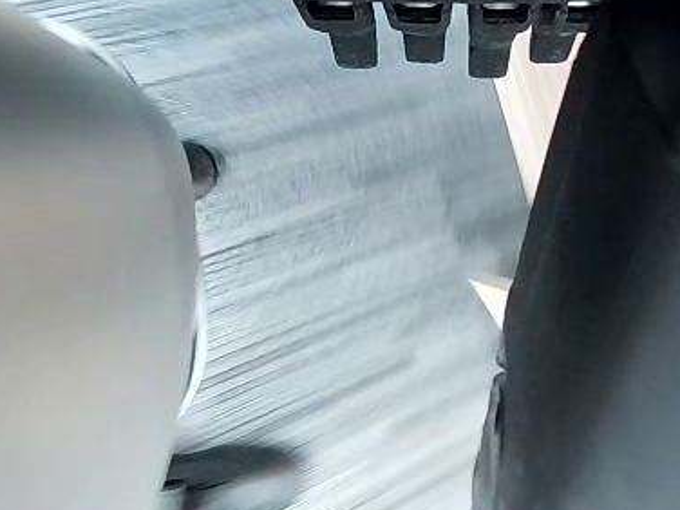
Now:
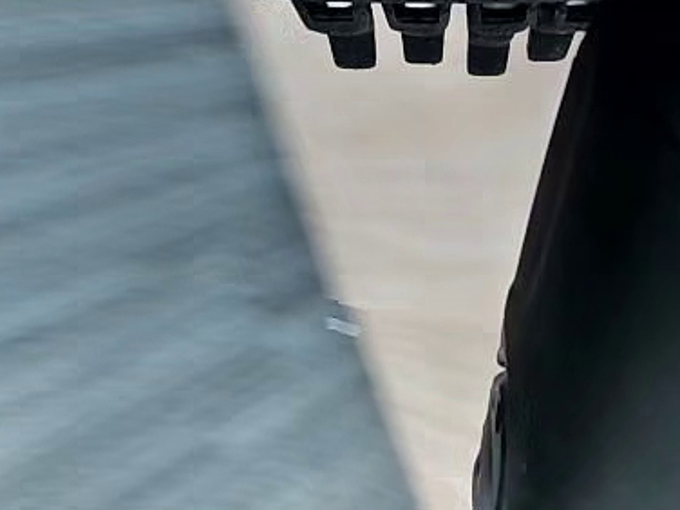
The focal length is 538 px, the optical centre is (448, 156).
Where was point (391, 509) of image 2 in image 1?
hidden
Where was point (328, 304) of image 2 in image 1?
hidden
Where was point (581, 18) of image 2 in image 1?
on the gripper
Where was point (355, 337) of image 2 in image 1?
hidden
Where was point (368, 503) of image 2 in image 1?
hidden
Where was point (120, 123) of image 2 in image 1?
hidden
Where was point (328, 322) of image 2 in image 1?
hidden
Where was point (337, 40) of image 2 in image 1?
on the gripper
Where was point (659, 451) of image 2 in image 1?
on the gripper
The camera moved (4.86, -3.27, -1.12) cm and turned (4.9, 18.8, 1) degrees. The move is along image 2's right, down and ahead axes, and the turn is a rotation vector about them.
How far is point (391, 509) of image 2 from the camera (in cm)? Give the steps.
Same point in image 1: hidden, so can't triangulate
Depth by eye ≈ 73.7 cm
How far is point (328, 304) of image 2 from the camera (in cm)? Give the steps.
Same point in image 1: hidden, so can't triangulate
Depth by eye ≈ 71.6 cm
